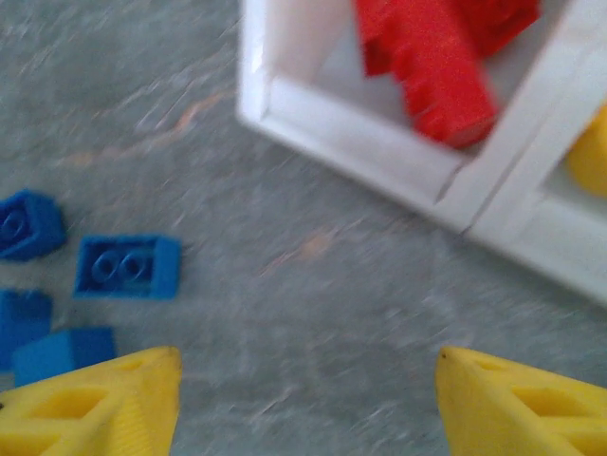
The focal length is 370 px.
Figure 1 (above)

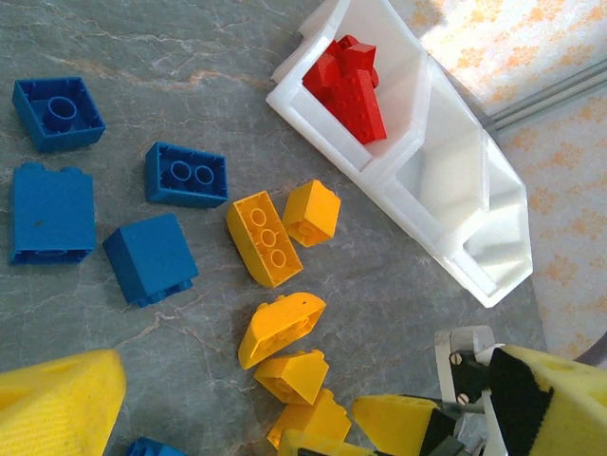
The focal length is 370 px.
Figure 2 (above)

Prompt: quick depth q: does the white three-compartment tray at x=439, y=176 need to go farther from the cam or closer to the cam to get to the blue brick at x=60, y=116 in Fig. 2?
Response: closer

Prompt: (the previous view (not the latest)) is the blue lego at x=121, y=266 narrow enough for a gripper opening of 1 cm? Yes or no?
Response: no

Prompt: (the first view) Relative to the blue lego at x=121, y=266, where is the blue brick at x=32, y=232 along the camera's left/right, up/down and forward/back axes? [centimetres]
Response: left by 6.5 cm, up by 1.7 cm, forward by 2.5 cm

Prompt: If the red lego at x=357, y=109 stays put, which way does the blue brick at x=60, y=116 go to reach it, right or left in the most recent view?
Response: right

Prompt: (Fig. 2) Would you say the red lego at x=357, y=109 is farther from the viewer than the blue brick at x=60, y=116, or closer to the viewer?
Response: farther

